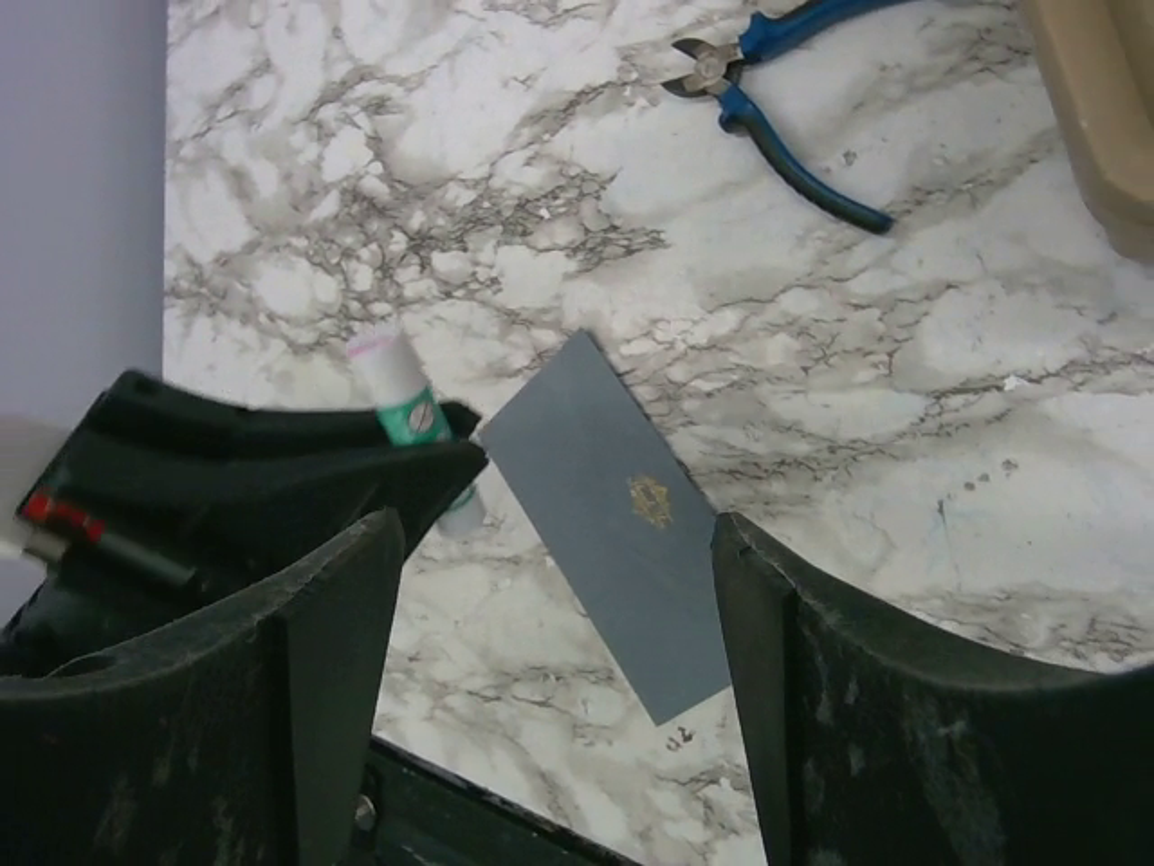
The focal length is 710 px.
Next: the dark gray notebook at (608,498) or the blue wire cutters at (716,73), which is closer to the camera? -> The blue wire cutters
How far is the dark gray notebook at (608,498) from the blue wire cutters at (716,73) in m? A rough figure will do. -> 0.24 m
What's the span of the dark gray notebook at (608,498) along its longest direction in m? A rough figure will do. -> 0.22 m
